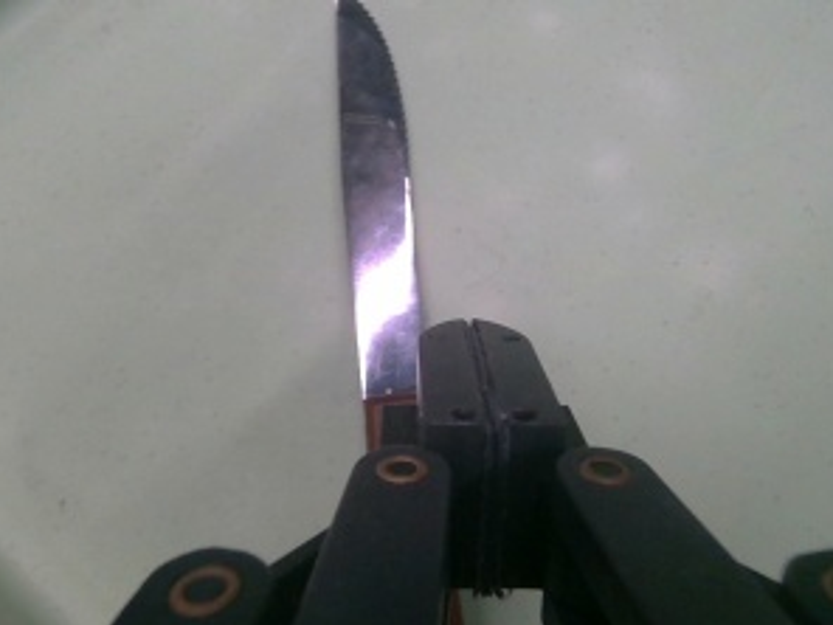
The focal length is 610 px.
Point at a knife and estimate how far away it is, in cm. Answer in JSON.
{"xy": [372, 142], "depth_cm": 14.3}
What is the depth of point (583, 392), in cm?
12.7
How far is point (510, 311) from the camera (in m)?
0.132
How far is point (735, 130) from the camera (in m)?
0.144
